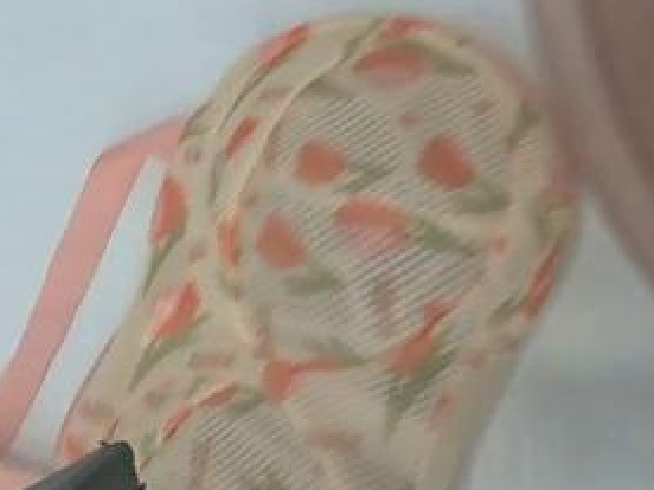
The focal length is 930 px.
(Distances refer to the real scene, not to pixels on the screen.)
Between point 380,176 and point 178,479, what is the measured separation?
0.455 feet

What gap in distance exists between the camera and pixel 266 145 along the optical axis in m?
0.370

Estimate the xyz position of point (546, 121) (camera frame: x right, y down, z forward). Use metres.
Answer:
(0.082, -0.045, 0.346)

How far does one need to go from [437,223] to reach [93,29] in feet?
0.719

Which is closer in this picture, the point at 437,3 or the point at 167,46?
the point at 437,3

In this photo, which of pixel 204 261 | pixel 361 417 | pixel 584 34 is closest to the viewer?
pixel 584 34

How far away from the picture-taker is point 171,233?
1.334 ft

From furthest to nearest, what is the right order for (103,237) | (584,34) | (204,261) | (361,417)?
(103,237) → (204,261) → (361,417) → (584,34)

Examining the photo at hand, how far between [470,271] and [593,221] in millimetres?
60

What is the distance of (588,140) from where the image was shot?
20.9 cm

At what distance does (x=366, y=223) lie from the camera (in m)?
0.343

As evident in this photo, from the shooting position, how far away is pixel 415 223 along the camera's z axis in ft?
1.110

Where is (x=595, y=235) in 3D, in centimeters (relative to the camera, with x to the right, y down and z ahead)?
(10.5, -0.4, 35.6)

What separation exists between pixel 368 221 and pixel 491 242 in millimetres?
46

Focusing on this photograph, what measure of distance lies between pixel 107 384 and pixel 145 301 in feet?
0.130

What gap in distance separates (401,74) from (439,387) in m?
0.121

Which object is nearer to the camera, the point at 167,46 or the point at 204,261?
the point at 204,261

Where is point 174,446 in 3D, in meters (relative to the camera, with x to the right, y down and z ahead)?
(-0.059, 0.079, 0.362)

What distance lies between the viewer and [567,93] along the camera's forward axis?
21.3 cm

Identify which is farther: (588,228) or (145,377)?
(145,377)

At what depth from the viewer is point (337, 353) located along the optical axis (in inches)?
13.69

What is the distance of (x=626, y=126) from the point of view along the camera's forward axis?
0.209 m

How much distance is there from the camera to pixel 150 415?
1.244 feet
